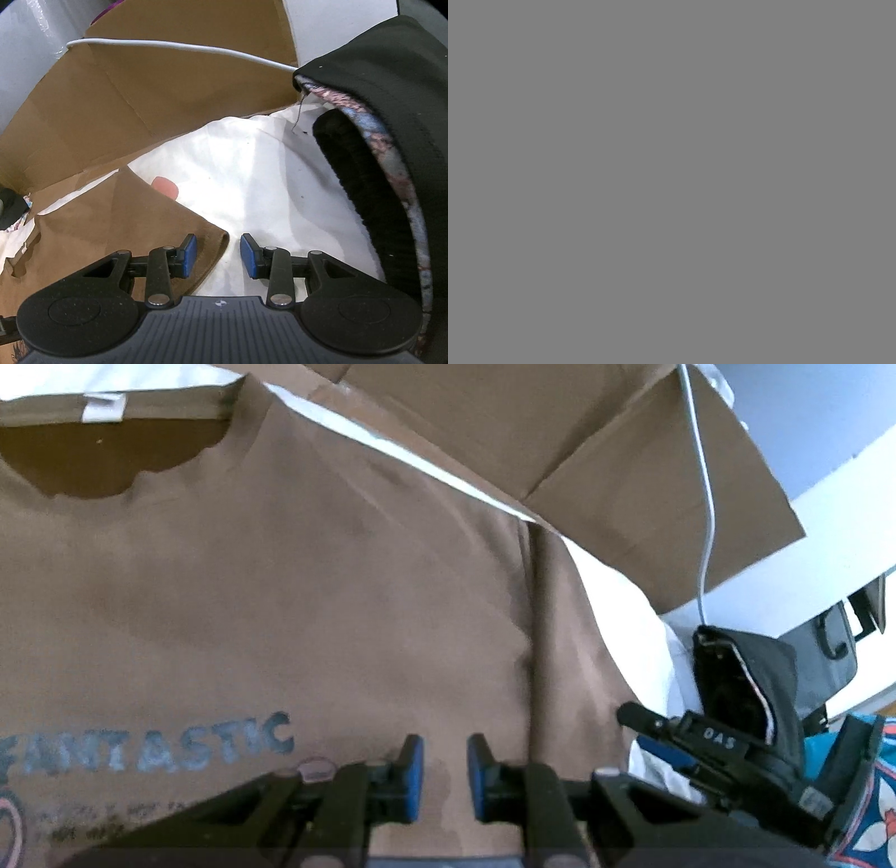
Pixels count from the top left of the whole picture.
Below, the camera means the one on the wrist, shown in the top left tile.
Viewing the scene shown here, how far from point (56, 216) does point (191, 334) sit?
0.341m

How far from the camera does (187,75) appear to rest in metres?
0.234

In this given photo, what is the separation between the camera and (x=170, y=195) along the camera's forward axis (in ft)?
0.696

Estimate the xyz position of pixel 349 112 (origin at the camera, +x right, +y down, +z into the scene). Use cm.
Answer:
(5.5, -3.4, 7.5)

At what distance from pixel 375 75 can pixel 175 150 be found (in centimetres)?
22.7

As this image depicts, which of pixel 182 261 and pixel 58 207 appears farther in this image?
pixel 58 207

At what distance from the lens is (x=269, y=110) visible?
10.46 inches

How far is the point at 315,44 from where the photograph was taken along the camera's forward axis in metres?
0.199

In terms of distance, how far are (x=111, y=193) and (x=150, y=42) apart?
0.618ft

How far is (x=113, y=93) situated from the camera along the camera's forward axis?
254 millimetres

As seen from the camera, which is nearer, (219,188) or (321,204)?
(321,204)

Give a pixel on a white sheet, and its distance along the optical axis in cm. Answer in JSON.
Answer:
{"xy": [252, 179], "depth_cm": 18.1}

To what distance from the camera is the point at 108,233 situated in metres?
0.201

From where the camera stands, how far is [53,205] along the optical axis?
302 millimetres

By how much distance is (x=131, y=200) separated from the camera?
0.221m

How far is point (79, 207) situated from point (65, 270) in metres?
0.100

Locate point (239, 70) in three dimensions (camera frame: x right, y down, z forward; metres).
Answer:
(0.020, -0.144, 0.226)

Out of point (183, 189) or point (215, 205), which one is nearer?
point (215, 205)
